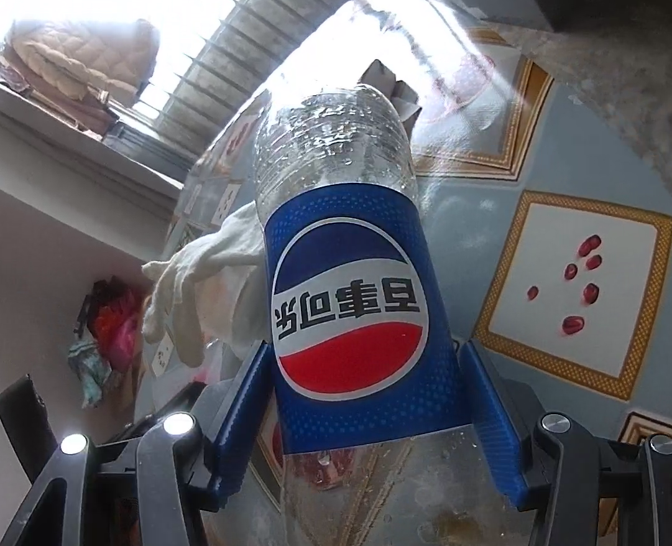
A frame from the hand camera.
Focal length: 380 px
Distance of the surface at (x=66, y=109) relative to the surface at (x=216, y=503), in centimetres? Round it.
209
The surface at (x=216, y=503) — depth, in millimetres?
67
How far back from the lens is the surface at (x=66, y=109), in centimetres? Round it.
143
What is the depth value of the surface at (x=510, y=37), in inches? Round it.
33
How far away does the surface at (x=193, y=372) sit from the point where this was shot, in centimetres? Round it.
36
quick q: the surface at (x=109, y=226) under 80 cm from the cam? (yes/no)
no
